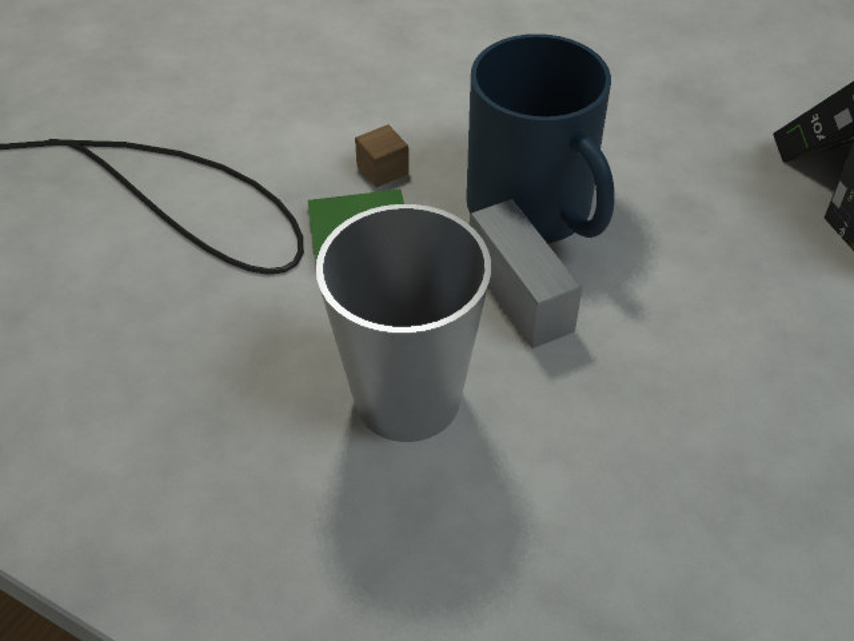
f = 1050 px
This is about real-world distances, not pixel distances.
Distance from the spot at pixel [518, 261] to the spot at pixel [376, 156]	131 millimeters
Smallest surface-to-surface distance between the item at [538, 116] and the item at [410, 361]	91 millimeters
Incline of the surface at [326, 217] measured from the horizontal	0 degrees
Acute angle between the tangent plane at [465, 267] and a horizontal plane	83 degrees
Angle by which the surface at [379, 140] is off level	0 degrees
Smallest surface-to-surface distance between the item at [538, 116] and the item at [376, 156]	40 millimeters
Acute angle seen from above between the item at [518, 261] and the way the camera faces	26 degrees
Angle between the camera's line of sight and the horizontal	50 degrees
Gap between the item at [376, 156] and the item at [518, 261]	83 millimeters
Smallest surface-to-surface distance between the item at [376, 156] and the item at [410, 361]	134 millimeters
